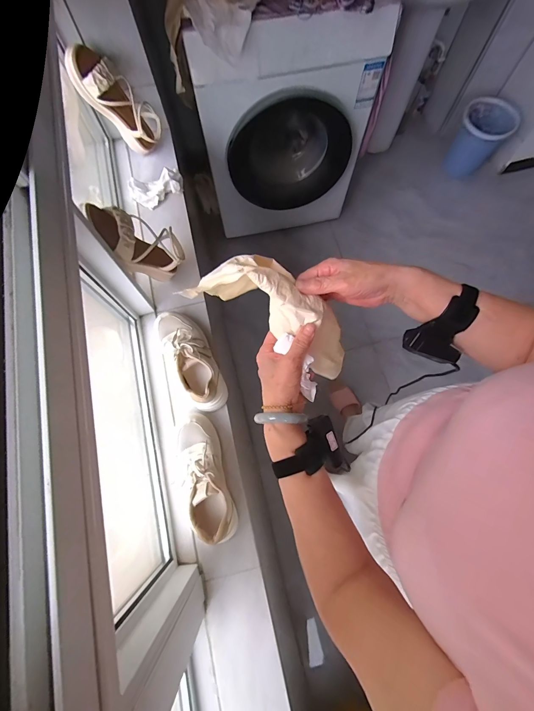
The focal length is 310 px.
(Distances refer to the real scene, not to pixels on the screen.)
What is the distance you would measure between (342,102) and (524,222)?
4.364 ft

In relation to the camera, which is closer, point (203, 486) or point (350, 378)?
point (203, 486)

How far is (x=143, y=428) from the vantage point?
68.6 centimetres

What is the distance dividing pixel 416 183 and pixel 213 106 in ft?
4.37

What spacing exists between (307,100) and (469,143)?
1042mm

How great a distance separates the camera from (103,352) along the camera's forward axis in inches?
27.39

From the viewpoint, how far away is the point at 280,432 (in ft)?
1.27

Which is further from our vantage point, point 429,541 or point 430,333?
point 430,333

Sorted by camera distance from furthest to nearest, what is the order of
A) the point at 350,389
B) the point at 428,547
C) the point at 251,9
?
the point at 350,389 > the point at 251,9 > the point at 428,547

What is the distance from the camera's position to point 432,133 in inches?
76.27

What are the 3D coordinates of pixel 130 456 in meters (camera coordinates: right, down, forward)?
(-0.284, 0.211, 0.644)

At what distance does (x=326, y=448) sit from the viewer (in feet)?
1.38

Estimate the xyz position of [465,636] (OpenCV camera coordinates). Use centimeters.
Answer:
(12.1, 17.2, 18.9)

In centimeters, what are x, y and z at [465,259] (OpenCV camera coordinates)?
(104.9, -50.6, 163.3)

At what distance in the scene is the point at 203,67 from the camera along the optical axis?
85.2 centimetres

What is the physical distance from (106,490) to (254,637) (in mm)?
419

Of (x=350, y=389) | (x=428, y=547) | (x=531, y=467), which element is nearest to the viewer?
(x=531, y=467)

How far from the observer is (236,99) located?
953mm

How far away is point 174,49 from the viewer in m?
0.81

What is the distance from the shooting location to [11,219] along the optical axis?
1.150ft

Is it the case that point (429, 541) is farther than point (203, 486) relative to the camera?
No

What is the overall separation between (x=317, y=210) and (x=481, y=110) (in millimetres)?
929

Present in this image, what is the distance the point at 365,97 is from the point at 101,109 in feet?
2.69
